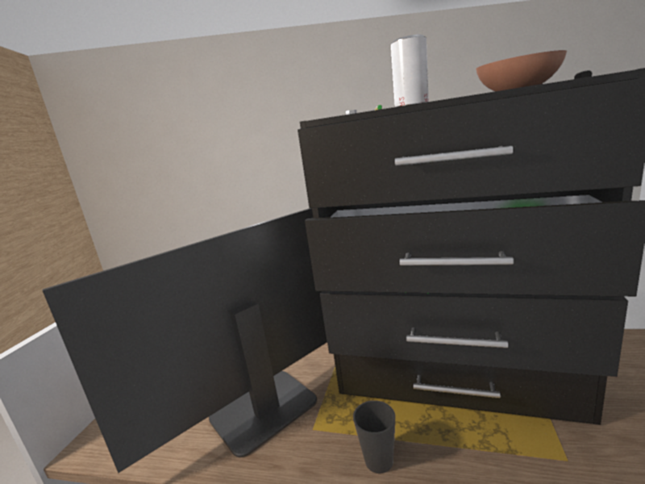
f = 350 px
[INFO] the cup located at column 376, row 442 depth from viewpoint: 60 cm
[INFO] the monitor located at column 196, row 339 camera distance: 68 cm
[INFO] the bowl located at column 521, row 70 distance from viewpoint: 54 cm
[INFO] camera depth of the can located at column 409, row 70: 65 cm
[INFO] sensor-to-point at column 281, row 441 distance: 73 cm
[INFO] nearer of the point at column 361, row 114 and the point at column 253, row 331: the point at column 361, row 114
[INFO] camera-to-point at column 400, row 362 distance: 74 cm
